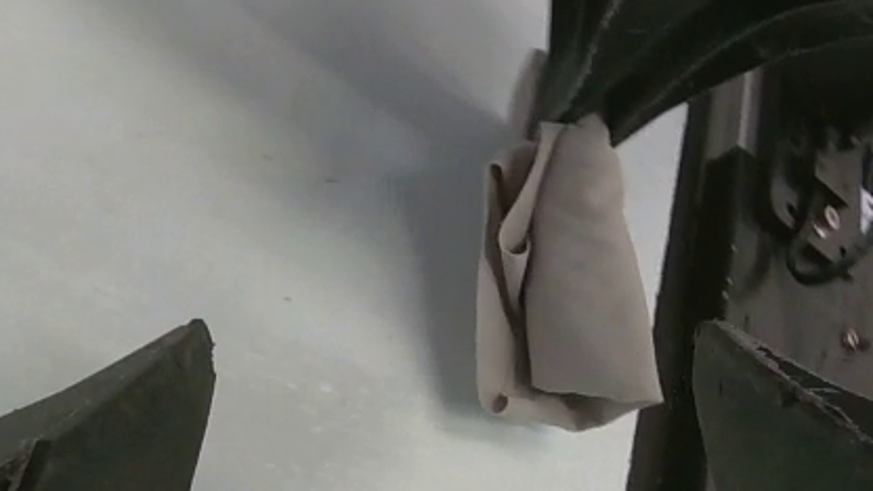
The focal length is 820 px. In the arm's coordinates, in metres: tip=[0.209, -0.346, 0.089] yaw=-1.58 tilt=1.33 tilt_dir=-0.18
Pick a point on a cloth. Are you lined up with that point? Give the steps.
Cloth: at (565, 351)
Spot straight below the gripper: (273, 420)
Error right in the picture ≈ 0.072 m
Error up in the picture ≈ 0.022 m
Picture right, in the arm's axes = (cos(yaw), sin(yaw)) = (cos(-1.58), sin(-1.58)) = (-0.009, -1.000)
Picture up, in the arm's axes = (-sin(yaw), cos(yaw)) = (1.000, -0.009)
Move = error right × picture right + error up × picture up = 0.072 × (-0.009, -1.000) + 0.022 × (1.000, -0.009) = (0.021, -0.072) m
Goal = tip + move = (0.209, -0.346) + (0.021, -0.072) = (0.230, -0.418) m
Length of the move = √(0.021² + (-0.072)²) = 0.075 m
Lined up (within 0.02 m)? 0.075 ≥ 0.02, so no
